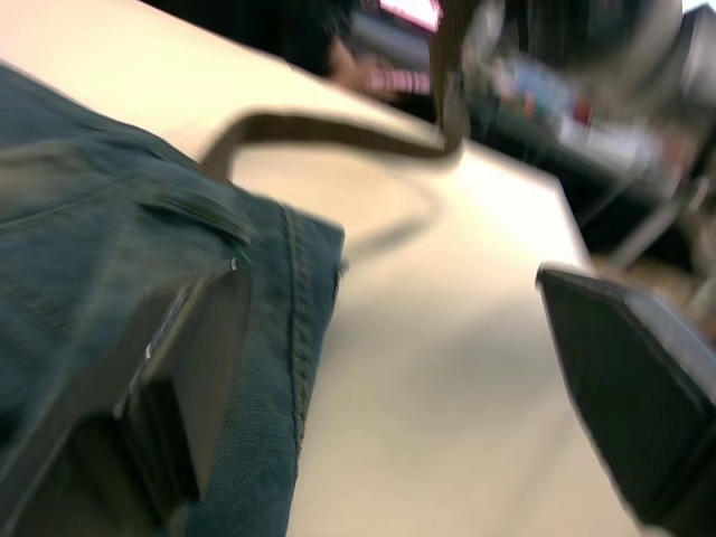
Operator: Is pixel (28,256) in front of pixel (284,27), as seen from the camera? Return a boolean.
Robot: true
Operator: Looking at this photo, what's the depth of pixel (172,444)? Answer in a sentence.
Robot: The depth of pixel (172,444) is 63 millimetres.
Operator: Which is the far one, pixel (603,389) or pixel (305,24)? Answer in a sentence.
Robot: Of pixel (603,389) and pixel (305,24), the more remote from the camera is pixel (305,24).
Operator: Under 30 millimetres from the camera, pixel (660,474)? Return a boolean.
Robot: false
Operator: Tell me how far into the scene pixel (17,189) sits, measured from the camera. Answer in a sentence.
Robot: Along the camera's viewing axis, pixel (17,189) is 183 millimetres out.
Operator: For the log: distance between pixel (305,24) and pixel (28,256)? Answer in a sentence.
Robot: Between pixel (305,24) and pixel (28,256), the distance is 836 millimetres.
